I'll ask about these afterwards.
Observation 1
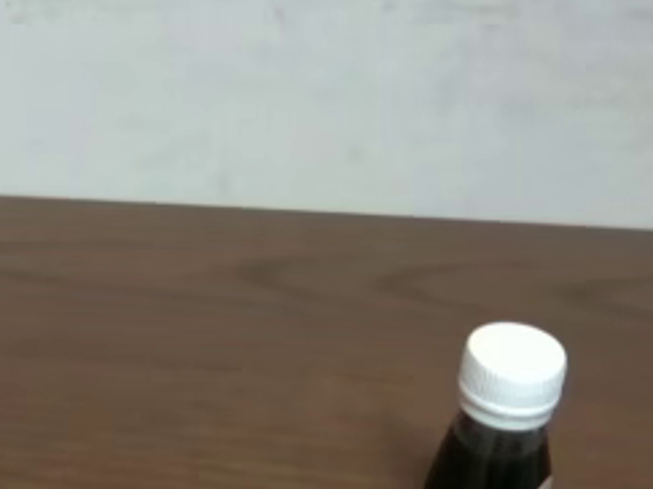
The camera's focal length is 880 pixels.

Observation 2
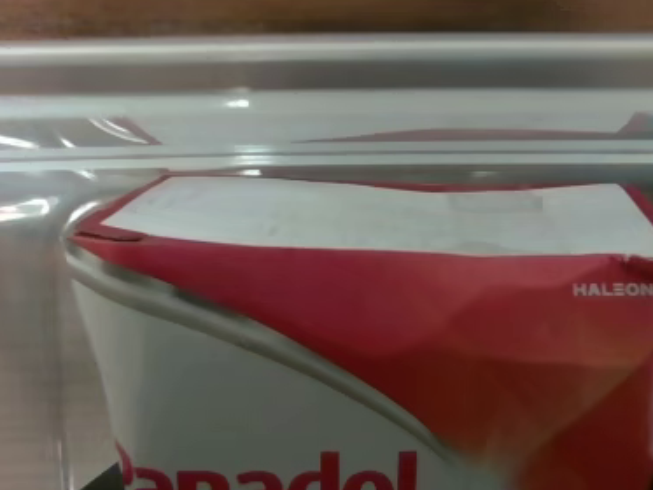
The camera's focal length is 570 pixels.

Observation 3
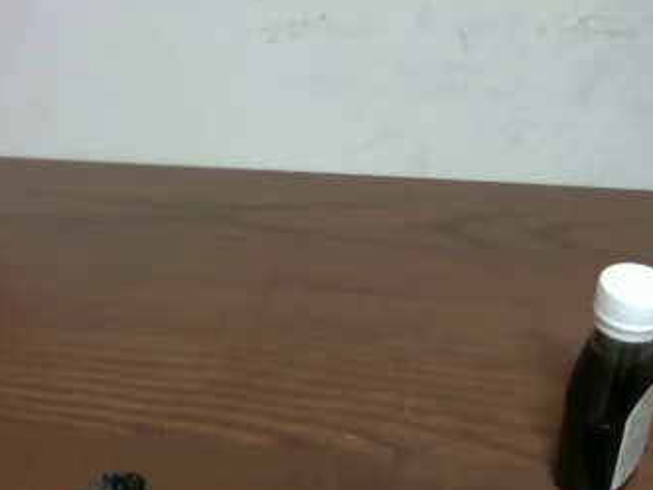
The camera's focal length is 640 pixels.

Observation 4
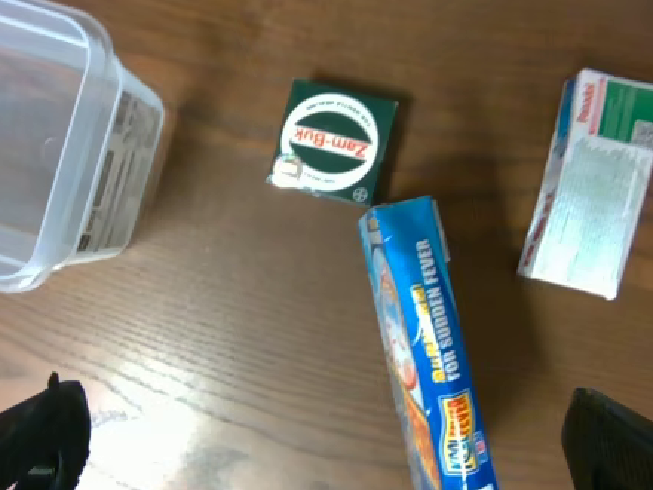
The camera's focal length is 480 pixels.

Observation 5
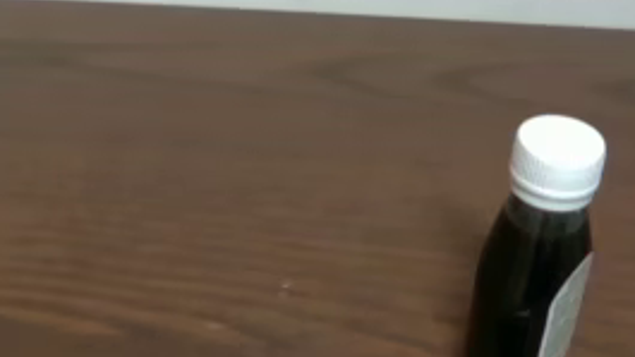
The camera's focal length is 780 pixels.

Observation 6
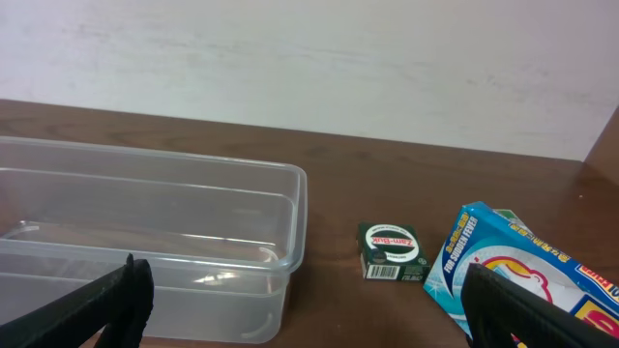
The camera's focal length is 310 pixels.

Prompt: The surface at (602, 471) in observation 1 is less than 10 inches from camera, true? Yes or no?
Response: No.

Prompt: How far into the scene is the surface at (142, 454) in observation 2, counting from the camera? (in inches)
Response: 2.5

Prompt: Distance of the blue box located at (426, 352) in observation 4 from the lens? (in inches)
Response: 7.9

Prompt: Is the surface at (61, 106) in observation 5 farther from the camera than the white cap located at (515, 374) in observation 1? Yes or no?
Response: Yes.

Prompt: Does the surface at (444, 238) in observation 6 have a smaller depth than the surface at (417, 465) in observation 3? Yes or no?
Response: No.

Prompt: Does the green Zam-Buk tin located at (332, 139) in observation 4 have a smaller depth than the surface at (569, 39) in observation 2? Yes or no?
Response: No.

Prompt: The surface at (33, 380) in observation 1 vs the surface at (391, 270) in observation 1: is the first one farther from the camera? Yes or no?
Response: No.

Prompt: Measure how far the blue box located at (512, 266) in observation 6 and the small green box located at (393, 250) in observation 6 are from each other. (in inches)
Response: 4.3

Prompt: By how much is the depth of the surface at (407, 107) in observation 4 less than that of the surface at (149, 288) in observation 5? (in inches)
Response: 2.3

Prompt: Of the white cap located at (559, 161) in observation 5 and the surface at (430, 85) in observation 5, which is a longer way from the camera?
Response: surface at (430, 85) in observation 5

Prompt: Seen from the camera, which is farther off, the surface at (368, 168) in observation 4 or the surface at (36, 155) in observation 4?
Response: surface at (36, 155) in observation 4

